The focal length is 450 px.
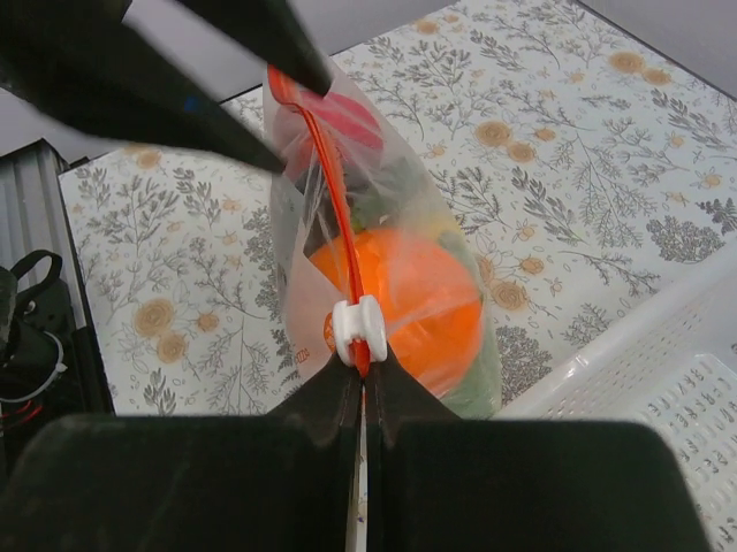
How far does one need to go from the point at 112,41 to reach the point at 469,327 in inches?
5.56

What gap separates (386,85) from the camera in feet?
1.851

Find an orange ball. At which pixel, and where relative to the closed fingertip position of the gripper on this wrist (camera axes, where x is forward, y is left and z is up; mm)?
(410, 305), offset (9, -16, 11)

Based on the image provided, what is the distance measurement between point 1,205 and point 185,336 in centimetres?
32.6

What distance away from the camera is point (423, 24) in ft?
2.043

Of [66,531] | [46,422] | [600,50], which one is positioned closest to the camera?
[66,531]

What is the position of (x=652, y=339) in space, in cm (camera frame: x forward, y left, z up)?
(28.1, -17.8, -3.7)

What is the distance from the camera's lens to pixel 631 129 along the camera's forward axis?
0.486 m

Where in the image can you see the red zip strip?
(334, 196)

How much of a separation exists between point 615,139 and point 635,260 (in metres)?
0.155

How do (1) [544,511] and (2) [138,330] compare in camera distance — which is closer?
(1) [544,511]

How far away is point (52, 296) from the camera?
17.58 inches

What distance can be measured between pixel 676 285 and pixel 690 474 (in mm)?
142

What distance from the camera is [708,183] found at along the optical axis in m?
0.440

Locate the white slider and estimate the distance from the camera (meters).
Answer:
(351, 324), 0.108 meters

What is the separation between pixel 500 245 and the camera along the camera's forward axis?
0.429 metres

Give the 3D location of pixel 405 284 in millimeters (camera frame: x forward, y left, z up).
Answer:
(160, -13, -1)

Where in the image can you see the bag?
(294,311)

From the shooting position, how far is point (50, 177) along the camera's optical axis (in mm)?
550

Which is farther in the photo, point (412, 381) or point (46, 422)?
point (46, 422)

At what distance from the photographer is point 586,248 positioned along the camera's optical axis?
0.418m
